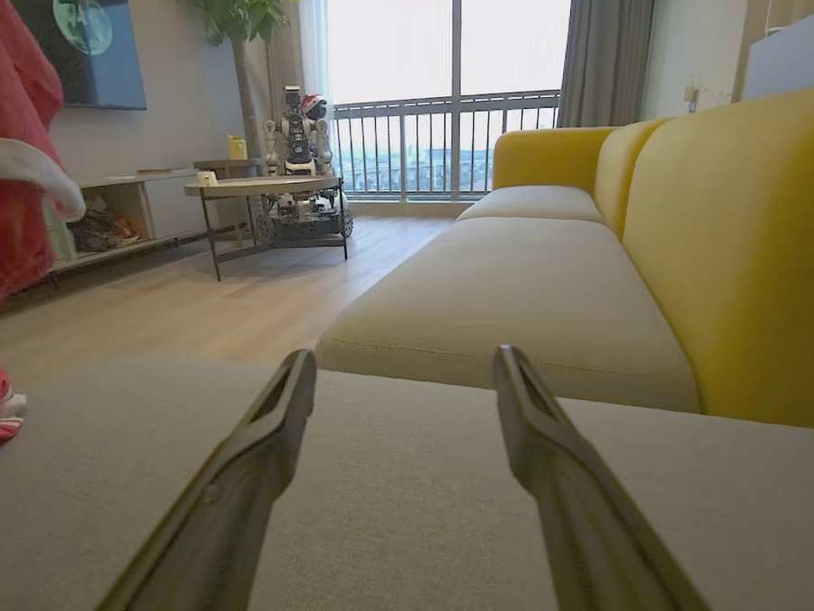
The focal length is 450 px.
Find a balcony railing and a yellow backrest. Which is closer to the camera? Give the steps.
Balcony railing: pixel (407, 157), depth ≈ 349.2 cm
Yellow backrest: pixel (798, 222), depth ≈ 41.4 cm
Depths: 41.4 < 349.2
Answer: yellow backrest
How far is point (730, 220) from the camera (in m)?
0.544
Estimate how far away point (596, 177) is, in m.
2.191
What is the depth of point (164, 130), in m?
2.602
